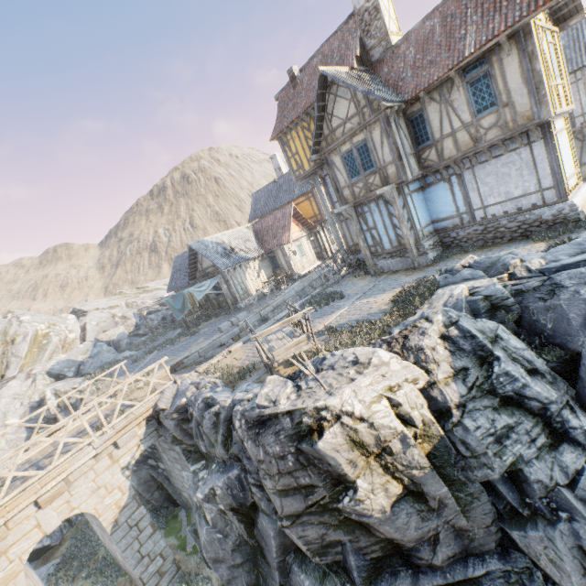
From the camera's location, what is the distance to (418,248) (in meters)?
14.0

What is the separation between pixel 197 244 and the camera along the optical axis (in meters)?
24.1

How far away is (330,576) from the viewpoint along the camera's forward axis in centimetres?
716

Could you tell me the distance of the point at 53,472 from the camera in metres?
8.57

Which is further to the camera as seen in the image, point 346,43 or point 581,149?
point 581,149

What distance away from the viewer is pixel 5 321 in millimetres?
25812

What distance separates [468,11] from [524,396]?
13477 mm

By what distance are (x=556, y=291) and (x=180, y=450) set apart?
13.4 meters

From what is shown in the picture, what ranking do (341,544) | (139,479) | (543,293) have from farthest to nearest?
(139,479), (543,293), (341,544)

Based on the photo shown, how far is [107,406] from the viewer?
12.9 meters

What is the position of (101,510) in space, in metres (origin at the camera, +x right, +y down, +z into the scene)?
(-6.17, 6.99, 9.42)

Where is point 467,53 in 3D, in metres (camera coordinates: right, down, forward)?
(6.15, -8.45, 10.34)

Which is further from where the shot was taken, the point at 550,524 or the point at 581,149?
the point at 581,149

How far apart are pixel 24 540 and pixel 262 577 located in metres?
6.71

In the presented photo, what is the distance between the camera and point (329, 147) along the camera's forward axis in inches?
592

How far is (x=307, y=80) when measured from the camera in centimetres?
1748

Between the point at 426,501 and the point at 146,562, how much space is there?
9.99 metres

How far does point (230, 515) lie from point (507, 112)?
1616 centimetres

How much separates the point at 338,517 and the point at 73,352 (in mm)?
26605

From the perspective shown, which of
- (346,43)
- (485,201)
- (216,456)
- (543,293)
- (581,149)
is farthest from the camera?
(581,149)

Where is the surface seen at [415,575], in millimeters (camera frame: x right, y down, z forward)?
(2726, 6300, 6535)

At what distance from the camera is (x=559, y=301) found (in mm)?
6965

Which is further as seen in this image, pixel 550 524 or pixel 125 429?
pixel 125 429
